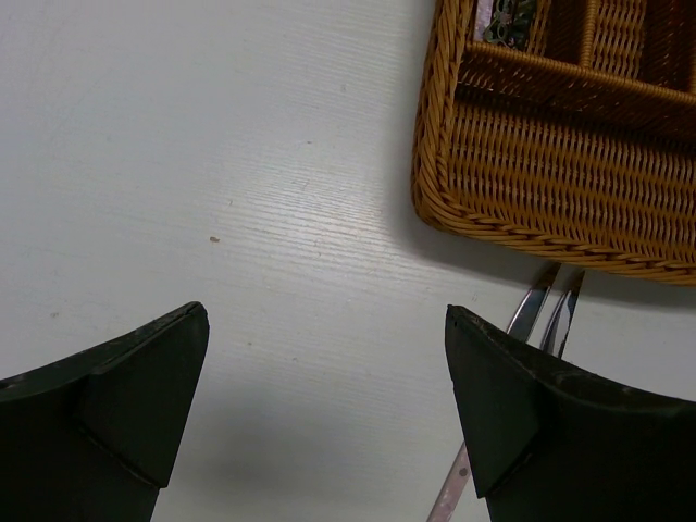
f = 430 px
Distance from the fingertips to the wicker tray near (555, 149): 28.0 centimetres.
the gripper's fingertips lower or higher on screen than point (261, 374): Higher.
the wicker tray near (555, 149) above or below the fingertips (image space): Above.
